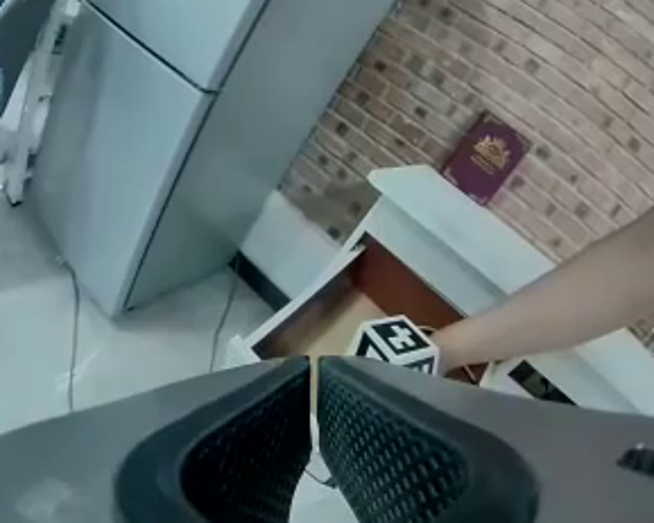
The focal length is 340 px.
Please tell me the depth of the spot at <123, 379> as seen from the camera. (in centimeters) 76.2 cm
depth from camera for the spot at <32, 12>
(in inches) 14.4 in
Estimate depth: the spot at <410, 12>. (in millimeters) 824 mm
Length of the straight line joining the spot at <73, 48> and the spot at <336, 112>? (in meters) 0.769 m
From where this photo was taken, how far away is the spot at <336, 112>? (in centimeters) 100.7 cm
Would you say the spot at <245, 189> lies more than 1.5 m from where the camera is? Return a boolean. False
